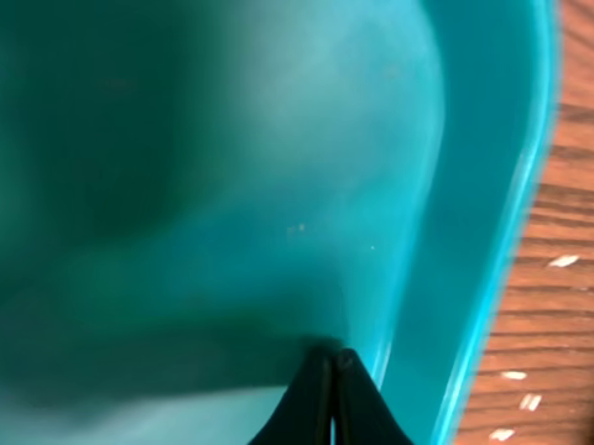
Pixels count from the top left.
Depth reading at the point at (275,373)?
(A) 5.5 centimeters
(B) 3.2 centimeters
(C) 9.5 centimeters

C

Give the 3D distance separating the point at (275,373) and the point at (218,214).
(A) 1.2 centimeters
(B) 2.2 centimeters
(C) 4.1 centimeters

C

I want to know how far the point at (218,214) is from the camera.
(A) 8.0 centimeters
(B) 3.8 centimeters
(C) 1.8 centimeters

A

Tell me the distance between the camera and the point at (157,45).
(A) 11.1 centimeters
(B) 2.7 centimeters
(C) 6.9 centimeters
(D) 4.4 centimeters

C

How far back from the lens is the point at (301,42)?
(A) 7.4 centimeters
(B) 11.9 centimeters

A

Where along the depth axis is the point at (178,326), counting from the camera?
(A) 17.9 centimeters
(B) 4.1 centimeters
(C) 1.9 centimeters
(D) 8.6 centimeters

D

